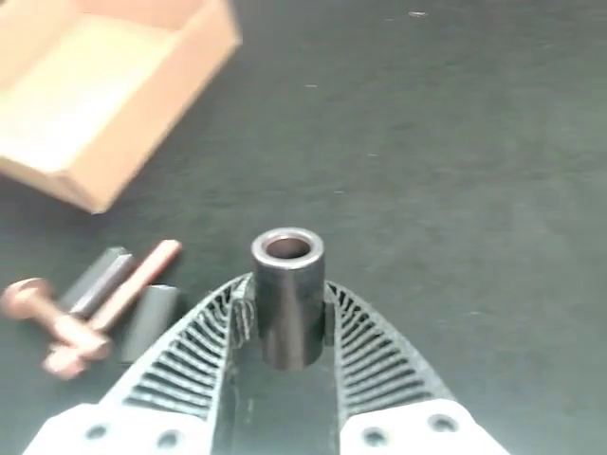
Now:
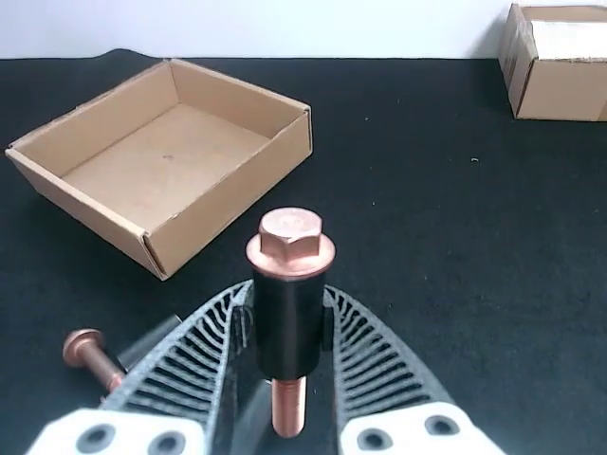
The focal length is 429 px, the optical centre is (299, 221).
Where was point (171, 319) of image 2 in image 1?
[109, 252]
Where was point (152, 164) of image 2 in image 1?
[62, 90]
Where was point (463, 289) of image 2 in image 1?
[411, 161]
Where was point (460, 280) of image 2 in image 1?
[408, 152]
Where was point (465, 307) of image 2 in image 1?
[414, 179]
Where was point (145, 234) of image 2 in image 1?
[56, 169]
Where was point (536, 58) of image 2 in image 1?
out of view
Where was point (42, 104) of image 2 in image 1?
out of view
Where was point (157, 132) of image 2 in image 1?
[61, 52]
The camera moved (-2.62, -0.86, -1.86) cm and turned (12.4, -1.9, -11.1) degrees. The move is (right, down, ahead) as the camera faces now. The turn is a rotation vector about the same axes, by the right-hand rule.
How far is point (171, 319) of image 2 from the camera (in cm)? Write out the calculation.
Match in image 1: (109, 252)
Lens distortion: small
Corrected for the turn = (109, 252) rotated by (-12.4, 1.9, 11.1) degrees = (109, 309)
Parallax in x = 109 - 171 = -62 px
Pixels from centre = 109 - 299 = -190 px
Depth = (focal length * move right - pixels from centre * move ahead) / parallax = (429 * (-2.62) - (-190) * (-1.86)) / (-62) = (-1123.98 - 353.4) / (-62) = -1477.38 / (-62) = 23.8 cm
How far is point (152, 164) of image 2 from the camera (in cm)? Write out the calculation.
Match in image 1: (62, 90)
Lens distortion: small
Corrected for the turn = (62, 90) rotated by (-12.4, 1.9, 11.1) degrees = (110, 149)
Parallax in x = 110 - 152 = -42 px
Pixels from centre = 110 - 299 = -189 px
Depth = (focal length * move right - pixels from centre * move ahead) / parallax = (429 * (-2.62) - (-189) * (-1.86)) / (-42) = (-1123.98 - 351.54) / (-42) = -1475.52 / (-42) = 35.1 cm
